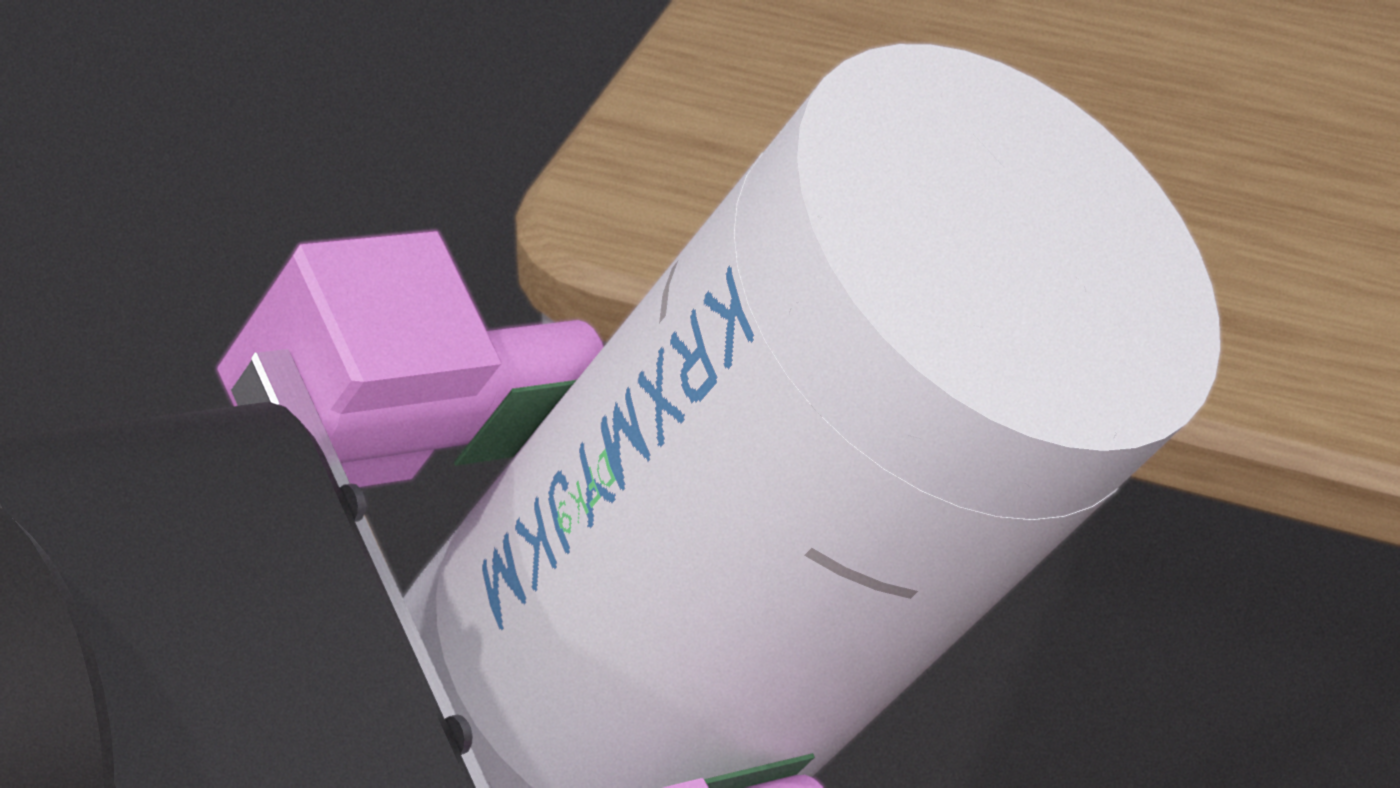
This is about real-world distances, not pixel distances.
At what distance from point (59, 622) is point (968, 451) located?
10.4 cm

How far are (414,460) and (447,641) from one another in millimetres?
26

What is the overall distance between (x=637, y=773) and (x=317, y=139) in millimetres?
1490

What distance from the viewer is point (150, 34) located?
1.970 m

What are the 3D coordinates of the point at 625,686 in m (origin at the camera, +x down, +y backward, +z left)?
(0.037, -0.414, 0.010)

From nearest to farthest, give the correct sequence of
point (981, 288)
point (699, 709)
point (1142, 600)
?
point (981, 288) < point (699, 709) < point (1142, 600)

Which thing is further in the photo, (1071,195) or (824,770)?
(824,770)

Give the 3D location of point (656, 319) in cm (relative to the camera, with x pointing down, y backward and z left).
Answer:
(-0.9, -40.0, 0.5)

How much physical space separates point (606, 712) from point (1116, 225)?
0.298 ft

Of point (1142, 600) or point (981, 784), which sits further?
point (1142, 600)

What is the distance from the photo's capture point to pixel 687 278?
395mm

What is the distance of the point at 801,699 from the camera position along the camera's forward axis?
41.0 cm

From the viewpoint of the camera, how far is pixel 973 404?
366 mm

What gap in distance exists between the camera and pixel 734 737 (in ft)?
1.365

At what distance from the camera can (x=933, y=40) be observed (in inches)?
44.44

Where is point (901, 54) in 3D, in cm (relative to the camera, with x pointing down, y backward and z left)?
(-4.2, -39.6, -2.5)

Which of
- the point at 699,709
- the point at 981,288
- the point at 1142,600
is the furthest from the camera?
the point at 1142,600

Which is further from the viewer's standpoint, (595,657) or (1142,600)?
(1142,600)

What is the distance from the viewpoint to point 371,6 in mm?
1997

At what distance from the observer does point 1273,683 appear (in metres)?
1.540

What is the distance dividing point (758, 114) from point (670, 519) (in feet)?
2.312

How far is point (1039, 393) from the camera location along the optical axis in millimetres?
373

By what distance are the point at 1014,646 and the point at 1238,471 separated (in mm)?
598
